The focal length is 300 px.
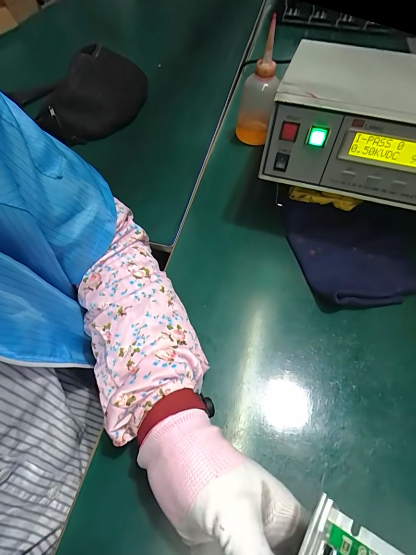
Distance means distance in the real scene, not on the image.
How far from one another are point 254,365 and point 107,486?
0.546 feet

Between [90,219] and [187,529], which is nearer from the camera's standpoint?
[187,529]

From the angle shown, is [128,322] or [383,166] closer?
[128,322]

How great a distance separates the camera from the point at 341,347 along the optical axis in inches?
12.66

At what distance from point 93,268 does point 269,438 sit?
0.230 meters

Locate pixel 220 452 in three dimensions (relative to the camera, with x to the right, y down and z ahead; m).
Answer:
(0.008, 0.117, 0.201)

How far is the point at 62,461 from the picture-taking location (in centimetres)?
29.8

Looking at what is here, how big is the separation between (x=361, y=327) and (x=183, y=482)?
247mm

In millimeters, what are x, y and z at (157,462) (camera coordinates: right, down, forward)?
(-35, 128, 208)

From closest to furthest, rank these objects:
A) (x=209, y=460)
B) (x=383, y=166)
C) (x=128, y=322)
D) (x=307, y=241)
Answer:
1. (x=209, y=460)
2. (x=128, y=322)
3. (x=383, y=166)
4. (x=307, y=241)

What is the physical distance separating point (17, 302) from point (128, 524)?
19.3 centimetres

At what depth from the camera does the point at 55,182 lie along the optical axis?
25.4 cm

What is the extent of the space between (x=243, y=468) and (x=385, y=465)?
0.153m

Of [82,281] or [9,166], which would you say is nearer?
[9,166]

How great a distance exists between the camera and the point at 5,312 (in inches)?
8.62

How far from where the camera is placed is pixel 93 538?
0.749ft

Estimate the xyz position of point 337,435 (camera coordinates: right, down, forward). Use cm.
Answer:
(11.9, 14.4, 27.5)

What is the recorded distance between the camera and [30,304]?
245mm

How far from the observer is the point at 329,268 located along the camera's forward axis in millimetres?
366

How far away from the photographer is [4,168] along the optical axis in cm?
21.1

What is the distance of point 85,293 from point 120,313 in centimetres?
5.9

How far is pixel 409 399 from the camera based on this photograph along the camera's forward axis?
0.963 feet

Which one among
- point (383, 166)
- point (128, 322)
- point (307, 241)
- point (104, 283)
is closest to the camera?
point (128, 322)
